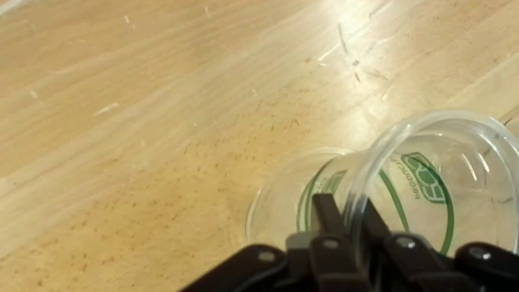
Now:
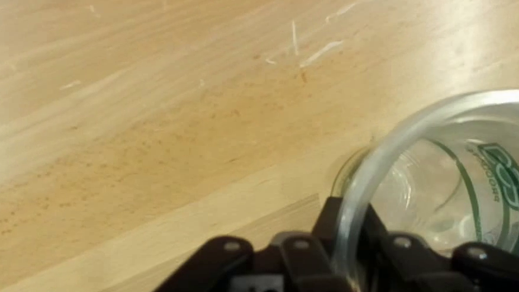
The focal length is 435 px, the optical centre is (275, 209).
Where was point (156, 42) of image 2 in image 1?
[202, 52]
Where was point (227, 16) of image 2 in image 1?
[274, 19]
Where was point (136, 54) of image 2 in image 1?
[181, 66]
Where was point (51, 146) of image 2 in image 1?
[87, 186]
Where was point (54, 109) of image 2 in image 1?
[89, 140]
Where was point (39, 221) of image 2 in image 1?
[76, 288]
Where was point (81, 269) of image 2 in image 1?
out of view
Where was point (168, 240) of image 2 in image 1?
hidden
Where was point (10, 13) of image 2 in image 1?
[29, 30]
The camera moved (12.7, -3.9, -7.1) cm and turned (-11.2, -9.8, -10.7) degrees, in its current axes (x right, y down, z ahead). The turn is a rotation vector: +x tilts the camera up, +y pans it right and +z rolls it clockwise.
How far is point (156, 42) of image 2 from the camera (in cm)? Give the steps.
Match in image 1: (202, 52)
Lens distortion: small
With the camera's turn undone = (202, 52) rotated by (11.2, 9.8, 10.7) degrees = (315, -56)
Shift in x = 315 - 156 = 159 px
Pixels from centre = 315 - 275 = 40 px
Depth = (focal length × move right - pixels from centre × move ahead) / shift = (435 × 12.7 - 40 × (-7.1)) / 159 = (5524.5 - (-284)) / 159 = 5808.5 / 159 = 36.5 cm
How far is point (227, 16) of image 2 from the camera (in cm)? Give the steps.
Match in image 1: (274, 19)
Lens distortion: small
With the camera's turn undone = (274, 19) rotated by (11.2, 9.8, 10.7) degrees = (403, -88)
Shift in x = 403 - 227 = 176 px
Pixels from centre = 403 - 275 = 128 px
Depth = (focal length × move right - pixels from centre × move ahead) / shift = (435 × 12.7 - 128 × (-7.1)) / 176 = (5524.5 - (-908.8)) / 176 = 6433.3 / 176 = 36.6 cm
